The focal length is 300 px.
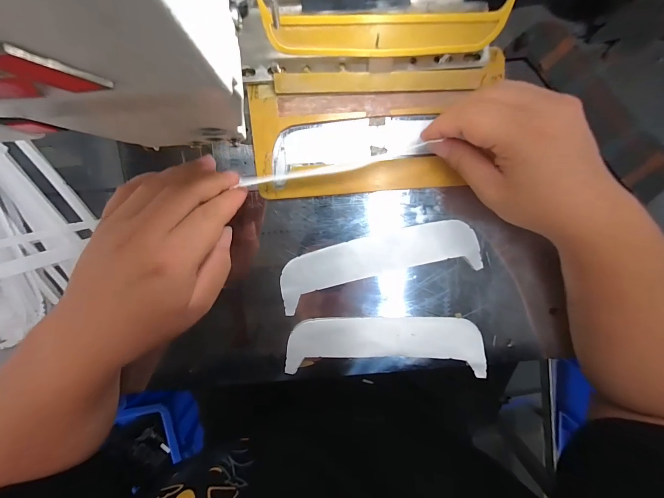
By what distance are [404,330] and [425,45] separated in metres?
0.250

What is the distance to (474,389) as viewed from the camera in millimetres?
475

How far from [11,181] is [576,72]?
0.527 metres

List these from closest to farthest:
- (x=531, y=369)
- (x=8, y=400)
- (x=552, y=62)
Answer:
1. (x=8, y=400)
2. (x=552, y=62)
3. (x=531, y=369)

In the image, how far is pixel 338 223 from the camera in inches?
11.21

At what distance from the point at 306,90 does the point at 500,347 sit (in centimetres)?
31.1

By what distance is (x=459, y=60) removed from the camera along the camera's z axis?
0.827ft

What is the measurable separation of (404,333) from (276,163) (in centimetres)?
20.4

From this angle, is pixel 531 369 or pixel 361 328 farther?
pixel 531 369

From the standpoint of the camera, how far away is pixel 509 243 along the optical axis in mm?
291

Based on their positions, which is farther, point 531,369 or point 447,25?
point 531,369

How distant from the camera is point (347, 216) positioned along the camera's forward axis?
0.283m

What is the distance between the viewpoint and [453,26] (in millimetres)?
229

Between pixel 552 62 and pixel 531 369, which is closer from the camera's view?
pixel 552 62

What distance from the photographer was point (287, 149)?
271 millimetres

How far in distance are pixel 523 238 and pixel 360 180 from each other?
0.553ft

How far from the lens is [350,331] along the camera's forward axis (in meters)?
0.295

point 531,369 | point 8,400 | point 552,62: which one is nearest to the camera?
point 8,400

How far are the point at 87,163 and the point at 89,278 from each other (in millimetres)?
145

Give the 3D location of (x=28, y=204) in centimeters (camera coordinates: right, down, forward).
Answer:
(-27.6, -4.0, 26.9)

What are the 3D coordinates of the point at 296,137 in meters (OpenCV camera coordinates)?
(-0.032, -0.102, 0.270)

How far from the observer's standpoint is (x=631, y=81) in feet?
0.894

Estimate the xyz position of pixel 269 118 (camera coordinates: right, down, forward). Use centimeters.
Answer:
(-5.6, -11.6, 26.2)
